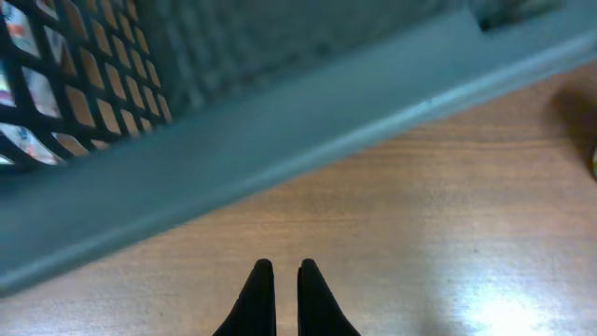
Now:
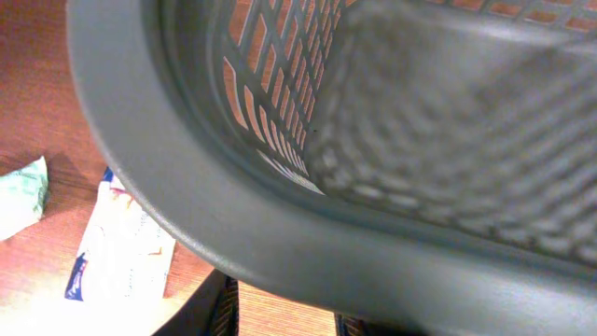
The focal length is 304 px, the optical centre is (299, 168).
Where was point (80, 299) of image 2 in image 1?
out of view
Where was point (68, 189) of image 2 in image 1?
out of view
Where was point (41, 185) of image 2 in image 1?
out of view
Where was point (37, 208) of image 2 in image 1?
out of view
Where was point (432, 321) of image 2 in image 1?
moved
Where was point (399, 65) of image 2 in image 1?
out of view
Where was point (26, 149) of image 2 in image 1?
out of view
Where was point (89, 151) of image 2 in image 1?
out of view
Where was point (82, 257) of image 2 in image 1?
out of view
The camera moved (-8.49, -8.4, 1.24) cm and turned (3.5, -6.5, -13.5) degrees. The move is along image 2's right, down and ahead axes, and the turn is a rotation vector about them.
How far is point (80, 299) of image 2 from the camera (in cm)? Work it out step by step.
Match in image 1: out of view, so can't triangulate
Depth: about 27.5 cm
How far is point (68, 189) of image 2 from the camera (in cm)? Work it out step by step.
Match in image 1: out of view, so can't triangulate
Depth: about 35.2 cm
